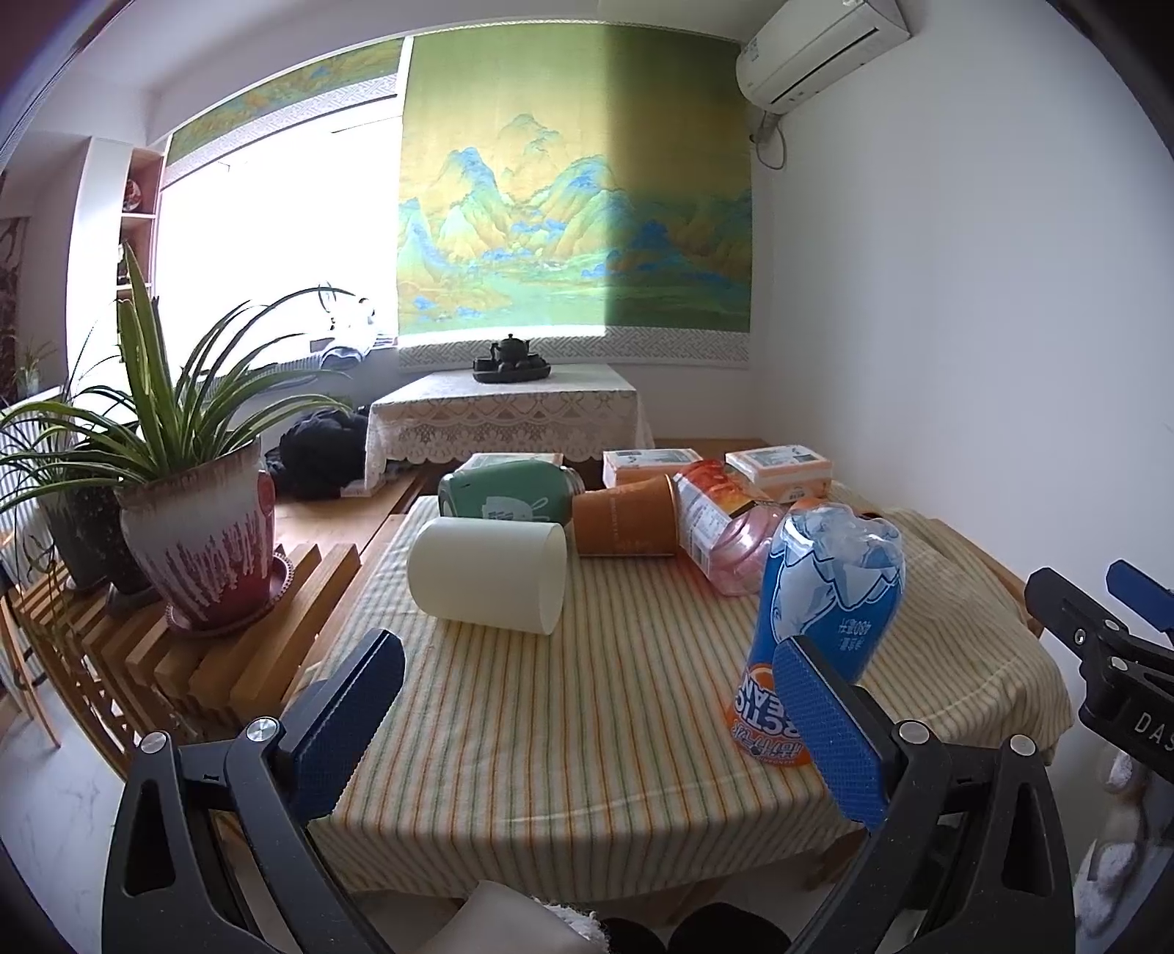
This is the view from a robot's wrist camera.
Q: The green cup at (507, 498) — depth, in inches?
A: ~14.2 in
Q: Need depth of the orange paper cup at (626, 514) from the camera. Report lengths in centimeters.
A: ~36.0 cm
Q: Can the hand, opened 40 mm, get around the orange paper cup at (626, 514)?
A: nope
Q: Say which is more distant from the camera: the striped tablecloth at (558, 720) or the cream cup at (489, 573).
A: the cream cup
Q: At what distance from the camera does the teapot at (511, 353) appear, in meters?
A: ~1.300 m
